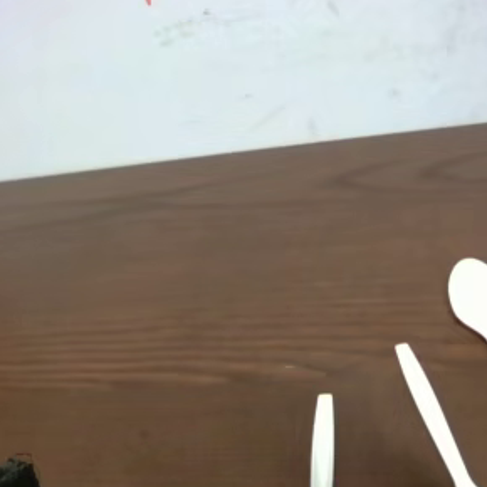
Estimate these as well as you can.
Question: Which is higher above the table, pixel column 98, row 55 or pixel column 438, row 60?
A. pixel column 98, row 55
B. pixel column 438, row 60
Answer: A. pixel column 98, row 55

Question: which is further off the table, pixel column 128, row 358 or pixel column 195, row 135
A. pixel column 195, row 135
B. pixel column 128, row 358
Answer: A. pixel column 195, row 135

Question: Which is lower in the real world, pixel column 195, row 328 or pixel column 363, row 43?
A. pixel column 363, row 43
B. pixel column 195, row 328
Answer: B. pixel column 195, row 328

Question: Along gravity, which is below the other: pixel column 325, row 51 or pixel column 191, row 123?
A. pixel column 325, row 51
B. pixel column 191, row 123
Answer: B. pixel column 191, row 123

